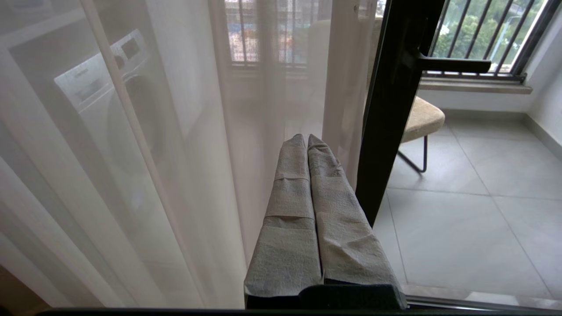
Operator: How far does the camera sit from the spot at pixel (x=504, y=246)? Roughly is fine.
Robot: about 141 centimeters
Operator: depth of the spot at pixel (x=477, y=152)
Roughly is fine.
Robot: about 189 centimeters
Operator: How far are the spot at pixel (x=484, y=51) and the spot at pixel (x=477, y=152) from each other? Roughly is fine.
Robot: about 75 centimeters
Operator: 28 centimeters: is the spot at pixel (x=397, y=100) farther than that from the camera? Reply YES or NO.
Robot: YES
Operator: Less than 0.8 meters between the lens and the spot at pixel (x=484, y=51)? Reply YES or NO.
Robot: NO
